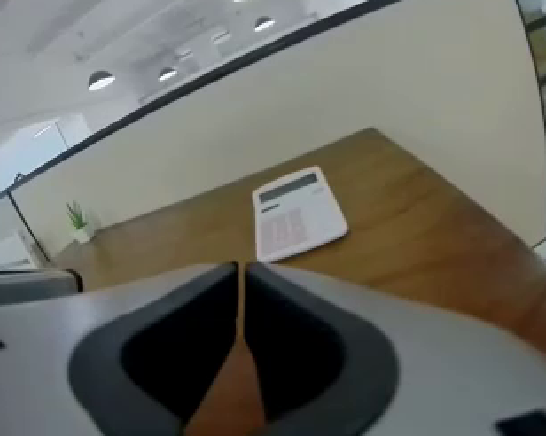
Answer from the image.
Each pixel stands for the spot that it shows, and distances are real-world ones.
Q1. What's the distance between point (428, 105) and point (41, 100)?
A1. It comes to 594.6 cm.

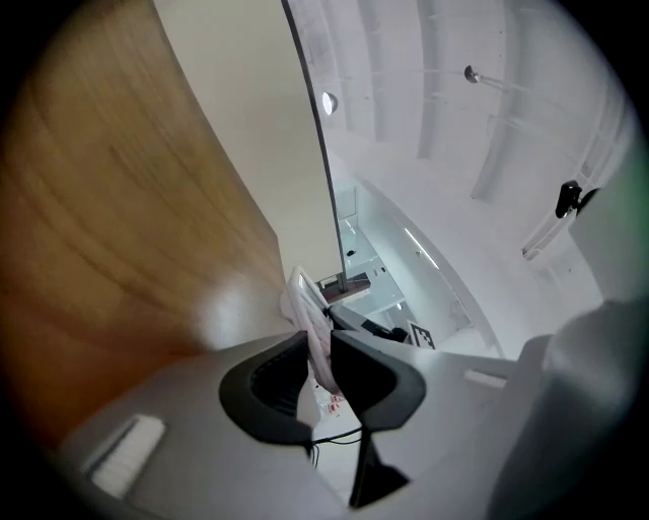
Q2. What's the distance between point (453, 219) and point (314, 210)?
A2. It comes to 211.3 cm.

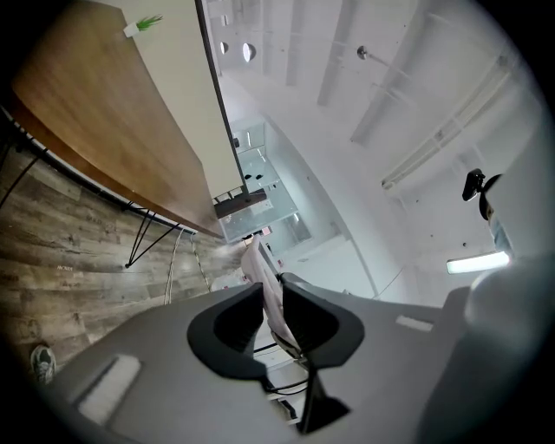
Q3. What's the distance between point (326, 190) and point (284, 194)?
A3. It comes to 211.8 cm.

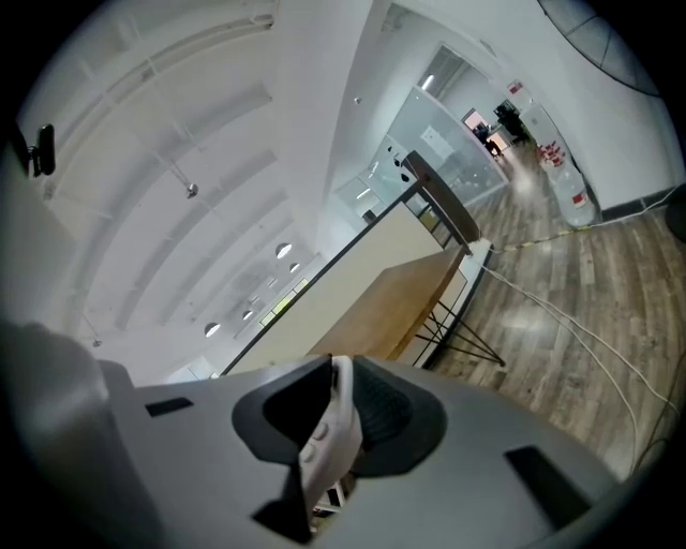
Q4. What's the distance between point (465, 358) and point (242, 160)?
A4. It comes to 408.8 cm.

